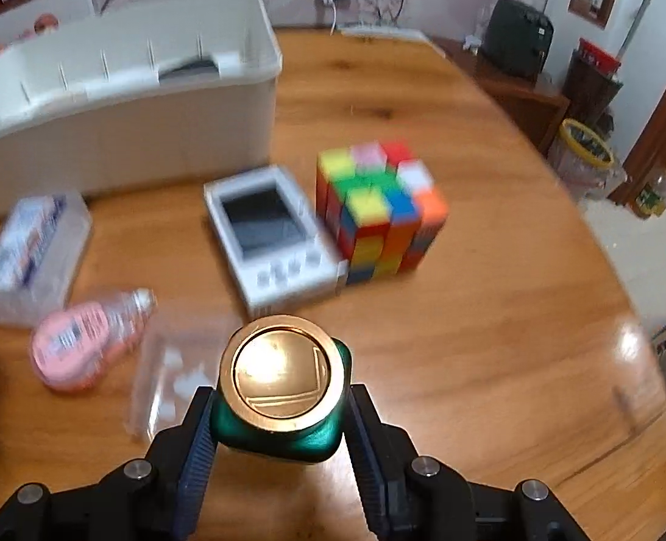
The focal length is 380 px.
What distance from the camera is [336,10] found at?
1155 mm

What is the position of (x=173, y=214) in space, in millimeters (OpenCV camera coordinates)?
(-105, -39, 234)

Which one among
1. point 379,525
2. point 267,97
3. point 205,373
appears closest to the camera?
point 379,525

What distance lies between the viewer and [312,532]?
5.49 inches

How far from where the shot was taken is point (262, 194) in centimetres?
21.8

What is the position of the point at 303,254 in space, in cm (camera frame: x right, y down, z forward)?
(-1.5, -0.8, 19.6)

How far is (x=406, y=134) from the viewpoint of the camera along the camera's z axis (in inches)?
12.40

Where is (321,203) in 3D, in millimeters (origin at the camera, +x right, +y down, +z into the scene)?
(-6, -38, 211)

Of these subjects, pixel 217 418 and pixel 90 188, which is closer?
pixel 217 418

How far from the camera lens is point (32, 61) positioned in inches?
11.23

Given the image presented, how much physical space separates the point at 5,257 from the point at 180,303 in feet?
0.39

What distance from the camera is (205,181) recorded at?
0.833 feet

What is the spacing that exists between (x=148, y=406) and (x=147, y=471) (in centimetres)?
11.4

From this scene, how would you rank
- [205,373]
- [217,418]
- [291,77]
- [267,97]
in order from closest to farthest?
1. [217,418]
2. [205,373]
3. [267,97]
4. [291,77]

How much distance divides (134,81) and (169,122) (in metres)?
0.22

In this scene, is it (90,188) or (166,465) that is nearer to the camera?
(166,465)

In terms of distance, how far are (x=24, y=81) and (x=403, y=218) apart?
466mm

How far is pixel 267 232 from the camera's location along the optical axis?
20.1 centimetres

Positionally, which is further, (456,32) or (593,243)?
(456,32)

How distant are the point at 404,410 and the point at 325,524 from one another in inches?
2.70

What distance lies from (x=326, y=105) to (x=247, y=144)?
12.8cm

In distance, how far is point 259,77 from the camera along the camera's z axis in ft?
0.64

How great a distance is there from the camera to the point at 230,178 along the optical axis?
0.26m
